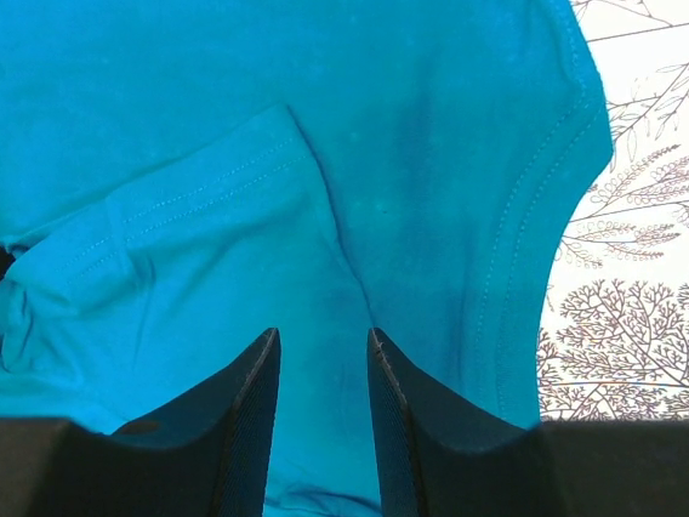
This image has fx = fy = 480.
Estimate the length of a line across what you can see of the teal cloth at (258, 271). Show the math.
Real size ≈ 22.4 cm
Edge pixels: (9, 271), (548, 271)
Apparent size = 548 - 9 = 539 px
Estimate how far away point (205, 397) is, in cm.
9.1
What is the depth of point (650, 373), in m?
0.17
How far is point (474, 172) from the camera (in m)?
0.17
